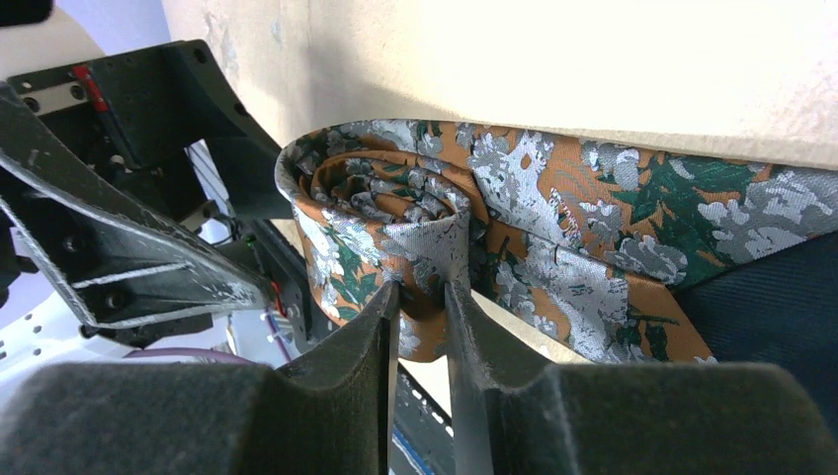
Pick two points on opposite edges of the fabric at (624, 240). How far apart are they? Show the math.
Physical size ≈ 14.4 cm
Endpoints: (303, 239), (799, 242)
Size in pixels = √((799 − 303)² + (242 − 239)²) = 496 px
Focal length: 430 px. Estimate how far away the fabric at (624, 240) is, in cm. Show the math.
Distance = focal length × physical size / size in pixels = 430 × 14.4 / 496 = 12.5 cm
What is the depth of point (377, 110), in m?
0.21
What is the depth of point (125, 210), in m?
0.17
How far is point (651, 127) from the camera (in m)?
0.11
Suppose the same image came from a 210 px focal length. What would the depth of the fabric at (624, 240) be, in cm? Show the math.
Distance = focal length × physical size / size in pixels = 210 × 14.4 / 496 = 6.1 cm
